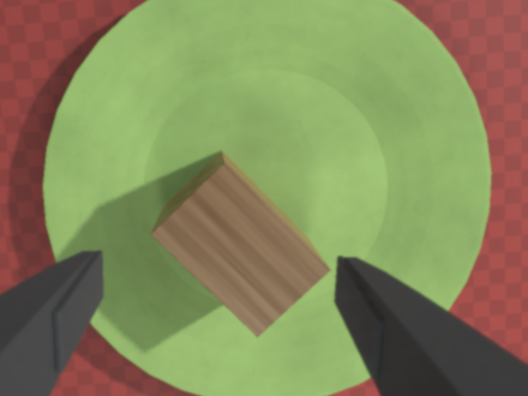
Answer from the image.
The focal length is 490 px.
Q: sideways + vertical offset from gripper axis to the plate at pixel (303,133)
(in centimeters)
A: Right by 5.0cm; up by 1.8cm
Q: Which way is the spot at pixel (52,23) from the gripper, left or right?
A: Left
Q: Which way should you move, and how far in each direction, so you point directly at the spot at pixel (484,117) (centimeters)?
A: Right by 16.5cm; up by 2.7cm
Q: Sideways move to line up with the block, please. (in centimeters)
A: Right by 0.9cm
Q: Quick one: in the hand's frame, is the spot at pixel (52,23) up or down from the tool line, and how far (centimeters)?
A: Up by 8.4cm
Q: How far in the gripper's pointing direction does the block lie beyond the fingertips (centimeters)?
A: 11.2cm
